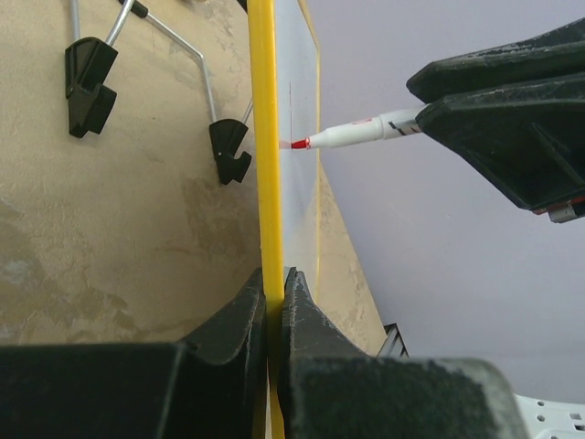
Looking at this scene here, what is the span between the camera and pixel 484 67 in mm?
123

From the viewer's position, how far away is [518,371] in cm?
60.4

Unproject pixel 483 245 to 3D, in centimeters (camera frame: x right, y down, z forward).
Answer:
(31.7, 4.0, 60.8)

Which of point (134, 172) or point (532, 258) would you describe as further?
point (532, 258)

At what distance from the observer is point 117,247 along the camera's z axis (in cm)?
23.8

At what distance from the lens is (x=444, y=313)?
644 mm

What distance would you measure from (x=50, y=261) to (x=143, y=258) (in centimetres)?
6.2

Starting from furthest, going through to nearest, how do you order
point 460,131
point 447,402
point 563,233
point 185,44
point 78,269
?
point 563,233 > point 185,44 > point 78,269 > point 460,131 > point 447,402

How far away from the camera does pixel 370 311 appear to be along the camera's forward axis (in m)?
0.616

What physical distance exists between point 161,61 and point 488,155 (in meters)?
0.330

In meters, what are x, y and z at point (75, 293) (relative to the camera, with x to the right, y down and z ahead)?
(-0.129, 0.041, 0.204)

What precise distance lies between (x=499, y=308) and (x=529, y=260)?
0.096 metres

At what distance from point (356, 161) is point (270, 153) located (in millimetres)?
606

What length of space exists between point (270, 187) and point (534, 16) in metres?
0.663

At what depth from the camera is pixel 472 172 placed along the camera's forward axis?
0.606m

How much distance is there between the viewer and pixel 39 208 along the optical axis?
204 mm

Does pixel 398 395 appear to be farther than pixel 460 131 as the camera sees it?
No

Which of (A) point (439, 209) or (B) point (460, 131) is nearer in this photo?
(B) point (460, 131)

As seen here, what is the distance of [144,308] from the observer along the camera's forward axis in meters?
0.239

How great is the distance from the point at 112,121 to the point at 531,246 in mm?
619

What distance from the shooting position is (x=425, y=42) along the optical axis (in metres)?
0.618

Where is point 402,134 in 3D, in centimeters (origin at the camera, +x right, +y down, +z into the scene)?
(3.9, -3.3, 13.3)

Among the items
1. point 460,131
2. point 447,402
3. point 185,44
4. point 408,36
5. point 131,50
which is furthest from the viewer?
point 408,36
